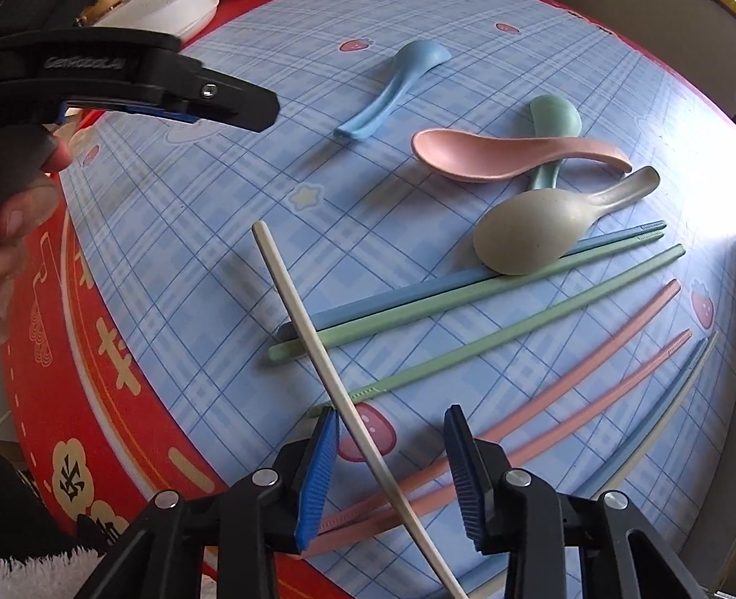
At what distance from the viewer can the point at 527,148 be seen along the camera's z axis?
0.143 meters

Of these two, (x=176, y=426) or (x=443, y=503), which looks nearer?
(x=443, y=503)

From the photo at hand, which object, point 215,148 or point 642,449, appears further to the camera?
point 215,148

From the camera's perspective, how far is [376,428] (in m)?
0.117

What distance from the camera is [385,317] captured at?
5.05 inches

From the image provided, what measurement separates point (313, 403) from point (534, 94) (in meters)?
0.230

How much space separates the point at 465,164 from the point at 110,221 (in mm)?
219

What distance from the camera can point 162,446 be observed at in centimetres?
12.0

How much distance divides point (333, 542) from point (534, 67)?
1.044 ft

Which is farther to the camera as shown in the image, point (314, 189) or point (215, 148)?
point (215, 148)

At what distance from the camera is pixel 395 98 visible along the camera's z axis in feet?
0.563

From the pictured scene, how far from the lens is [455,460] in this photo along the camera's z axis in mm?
90

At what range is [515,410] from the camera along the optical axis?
11.4 cm

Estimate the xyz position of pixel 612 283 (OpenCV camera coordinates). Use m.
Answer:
(0.112, -0.010, 0.126)

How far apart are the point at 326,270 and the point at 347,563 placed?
0.118 m

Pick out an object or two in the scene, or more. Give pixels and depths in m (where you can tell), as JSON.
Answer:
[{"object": "green spoon", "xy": [554, 121], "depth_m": 0.156}, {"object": "blue spoon", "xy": [386, 94], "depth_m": 0.174}, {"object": "beige spoon", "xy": [534, 237], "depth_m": 0.123}, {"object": "pink spoon", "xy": [479, 155], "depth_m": 0.150}, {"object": "cream chopstick", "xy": [304, 314]}]

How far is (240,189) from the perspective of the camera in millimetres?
164

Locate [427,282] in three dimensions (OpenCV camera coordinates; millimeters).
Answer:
(23, -7, 132)
